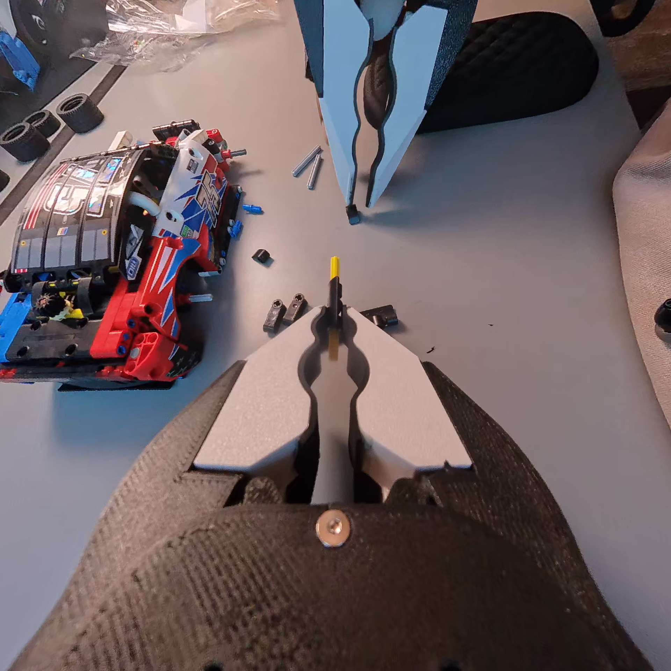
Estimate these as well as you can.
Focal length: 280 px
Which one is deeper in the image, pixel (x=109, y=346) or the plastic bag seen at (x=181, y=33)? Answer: Farther: the plastic bag seen at (x=181, y=33)
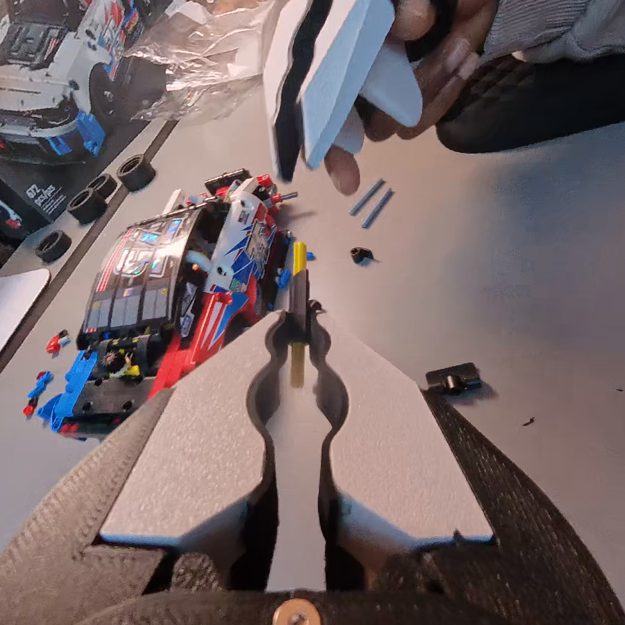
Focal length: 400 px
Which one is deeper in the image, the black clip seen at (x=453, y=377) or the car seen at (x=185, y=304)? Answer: Farther: the car
